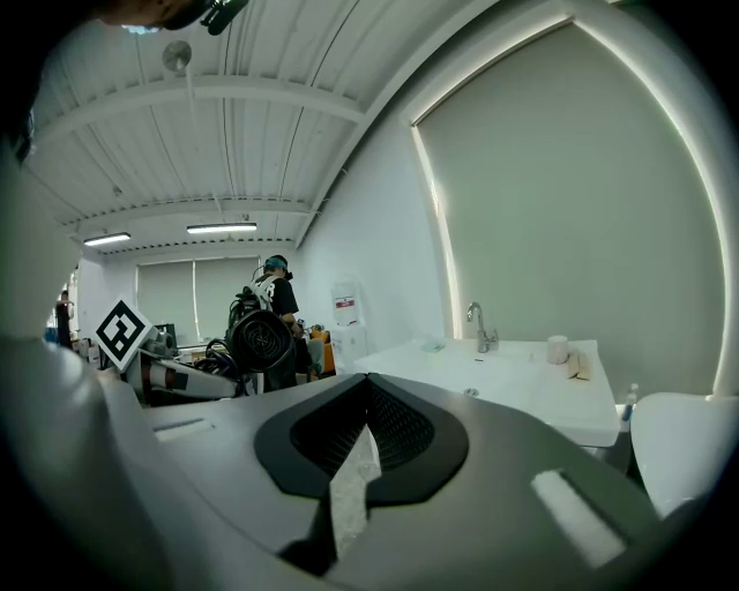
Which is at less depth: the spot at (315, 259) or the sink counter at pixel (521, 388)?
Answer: I'd say the sink counter at pixel (521, 388).
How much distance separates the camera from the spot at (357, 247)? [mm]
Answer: About 1808 mm.
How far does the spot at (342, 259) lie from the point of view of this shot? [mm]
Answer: About 2161 mm.
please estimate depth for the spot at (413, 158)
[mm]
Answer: The camera is 1046 mm from the spot at (413, 158).
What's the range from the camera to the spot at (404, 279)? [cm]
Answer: 126 cm.
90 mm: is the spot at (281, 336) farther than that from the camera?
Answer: yes
